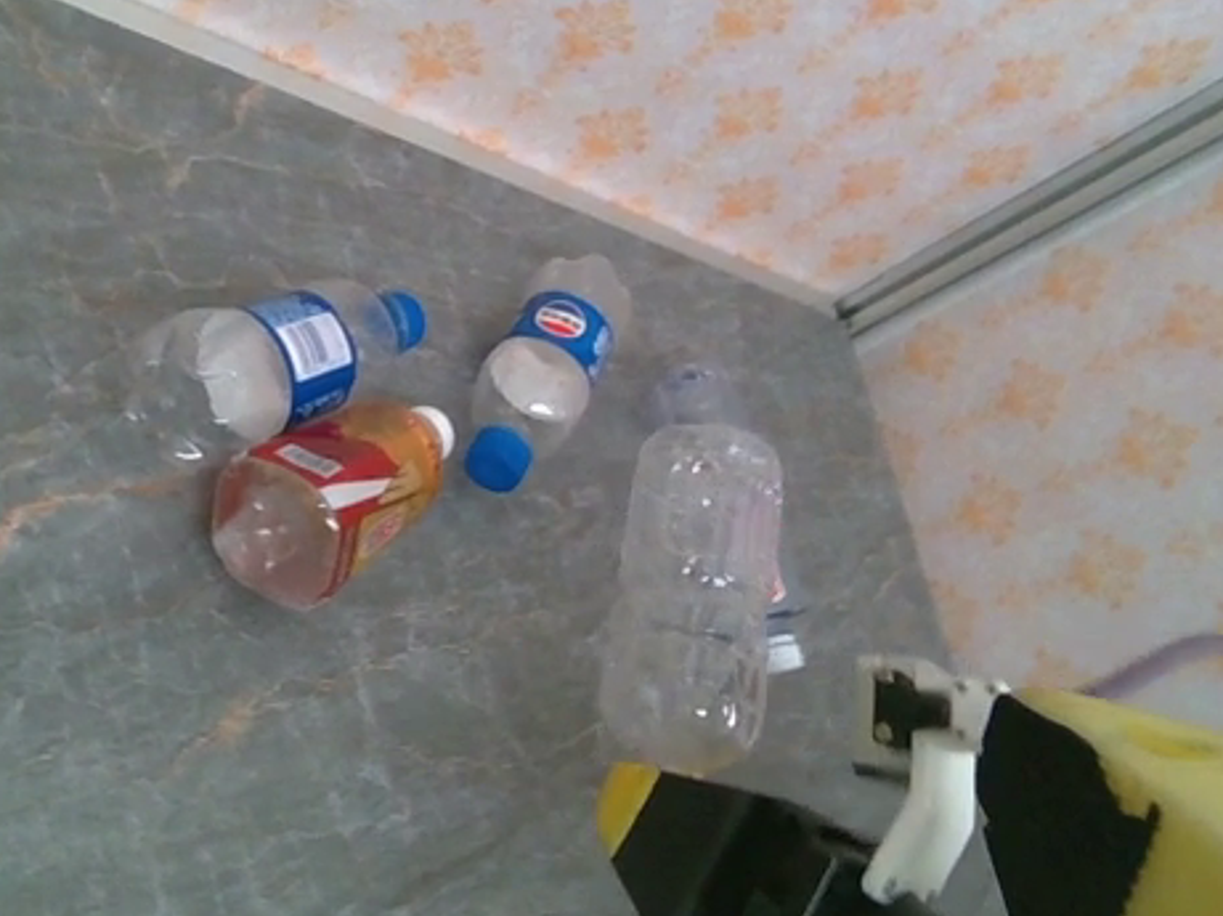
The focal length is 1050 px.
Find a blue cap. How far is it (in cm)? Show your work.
Position in the image: (497, 463)
Edge pixels: (484, 487), (514, 428)
Apparent span = √((514 - 484)² + (487 - 428)²) = 66 px
True span ≈ 3.3 cm
Depth = focal length · true span / apparent span = 1050 · 3.3 / 66 = 52.5 cm
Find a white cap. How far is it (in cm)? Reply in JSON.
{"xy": [436, 418], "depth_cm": 50.3}
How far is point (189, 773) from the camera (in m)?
0.385
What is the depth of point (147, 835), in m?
0.366
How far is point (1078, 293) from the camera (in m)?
0.791
